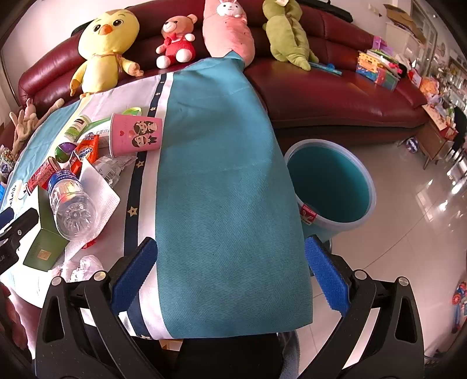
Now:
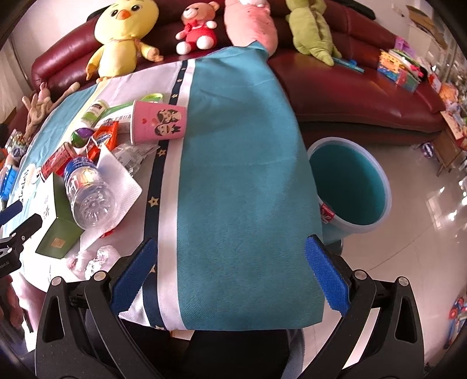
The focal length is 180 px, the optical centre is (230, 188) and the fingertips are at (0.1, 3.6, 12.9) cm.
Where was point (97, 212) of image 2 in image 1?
[79, 222]
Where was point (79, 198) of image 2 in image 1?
[62, 209]
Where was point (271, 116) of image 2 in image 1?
[245, 122]
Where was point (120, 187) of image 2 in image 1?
[100, 198]
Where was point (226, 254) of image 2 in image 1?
[204, 259]
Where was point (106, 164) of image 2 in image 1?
[87, 176]
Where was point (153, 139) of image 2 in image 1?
[131, 151]
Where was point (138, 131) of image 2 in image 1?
[116, 144]
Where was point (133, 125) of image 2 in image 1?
[111, 137]
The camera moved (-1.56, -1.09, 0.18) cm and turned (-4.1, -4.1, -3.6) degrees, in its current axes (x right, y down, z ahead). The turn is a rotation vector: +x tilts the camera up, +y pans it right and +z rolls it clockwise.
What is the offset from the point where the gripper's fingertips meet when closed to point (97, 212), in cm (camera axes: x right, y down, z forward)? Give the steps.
Match in image 1: (79, 222)
Lens distortion: too large to triangulate
Depth ~ 17.8 cm
Right of the camera ~ -16.7 cm
Down from the camera ~ 3.0 cm
Offset = (right, down, depth) - fingertips = (-16.7, 3.0, 17.8) - (0.1, 3.6, 12.9) = (-16.8, -0.6, 4.9) cm
Between the fingers? no
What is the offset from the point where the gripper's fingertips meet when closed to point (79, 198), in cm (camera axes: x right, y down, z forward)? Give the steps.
Match in image 1: (62, 209)
Lens distortion: noticeable, but triangulation still works here
Corrected for the turn = (62, 209) rotated by (4.1, 4.1, 3.6) degrees = (85, 186)
Shift in y = 186 - 198 = -12 px
Pixels from centre = 186 - 188 = -2 px
Depth = (focal length * move down - pixels from centre * move ahead) / shift = (180 * (-1.09) - (-2) * 0.18) / (-12) = (-196.2 - (-0.36)) / (-12) = -195.84 / (-12) = 16.3 cm
Right of the camera ~ -18.6 cm
Down from the camera ~ 1.3 cm
Offset = (right, down, depth) - fingertips = (-18.6, 1.3, 16.3) - (0.1, 3.6, 12.9) = (-18.7, -2.3, 3.4) cm
Between the fingers? no
